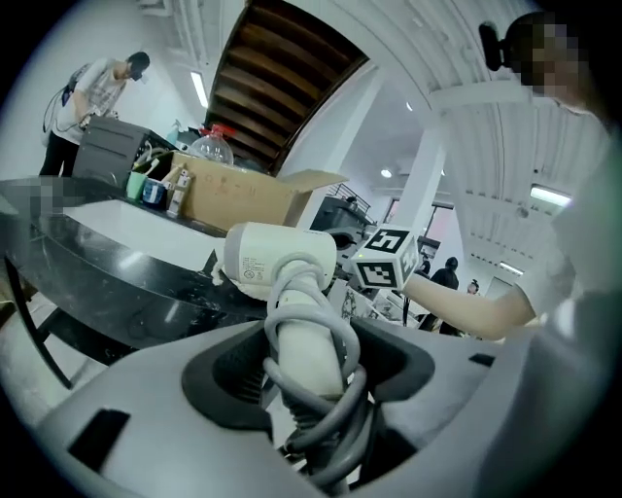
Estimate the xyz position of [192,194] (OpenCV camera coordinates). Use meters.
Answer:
(-0.466, -0.218, 0.477)

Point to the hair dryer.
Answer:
(281, 258)

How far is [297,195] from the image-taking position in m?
1.058

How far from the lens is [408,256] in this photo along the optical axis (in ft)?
0.588

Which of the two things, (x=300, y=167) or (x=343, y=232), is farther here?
(x=300, y=167)

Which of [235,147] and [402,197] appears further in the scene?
[235,147]

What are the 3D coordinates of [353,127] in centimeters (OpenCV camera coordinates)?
(31.0, -84.8, 83.7)

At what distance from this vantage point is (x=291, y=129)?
5.362ft

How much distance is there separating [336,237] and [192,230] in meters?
0.473

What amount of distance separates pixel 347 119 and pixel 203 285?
1276 millimetres

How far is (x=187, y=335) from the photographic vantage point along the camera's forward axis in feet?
0.531

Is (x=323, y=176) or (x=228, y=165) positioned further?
(x=323, y=176)

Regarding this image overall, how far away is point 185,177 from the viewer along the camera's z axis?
1.345 ft

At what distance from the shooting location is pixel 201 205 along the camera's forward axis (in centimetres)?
50.8

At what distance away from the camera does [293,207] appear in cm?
105.1

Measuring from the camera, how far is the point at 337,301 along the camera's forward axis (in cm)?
83.5

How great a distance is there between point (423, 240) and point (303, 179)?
625.8cm

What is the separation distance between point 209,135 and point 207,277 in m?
0.775

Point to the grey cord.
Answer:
(330, 409)
